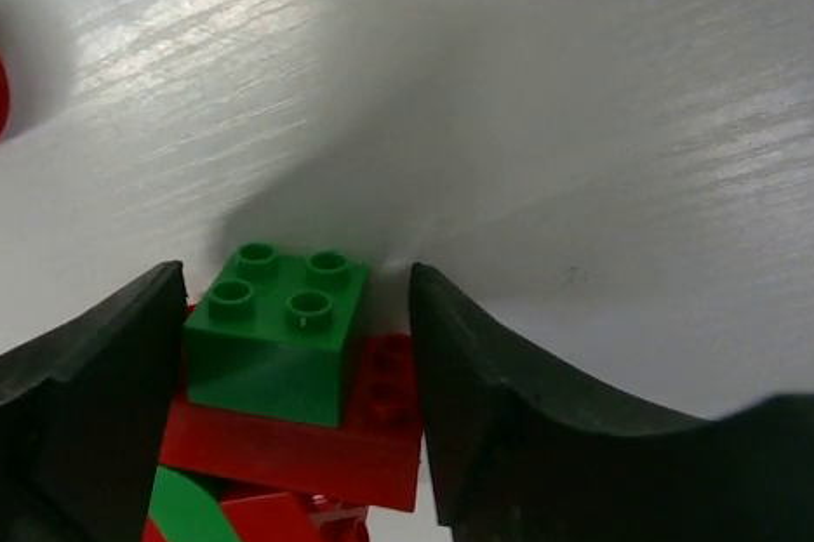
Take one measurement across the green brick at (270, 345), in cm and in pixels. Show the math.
Real size: about 3.5 cm
Endpoints: (260, 414), (284, 254)
Size in pixels = sqrt((284 - 260)^2 + (414 - 254)^2) = 162 px
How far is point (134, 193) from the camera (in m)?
0.158
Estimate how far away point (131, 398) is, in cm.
10.8
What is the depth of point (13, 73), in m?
0.153
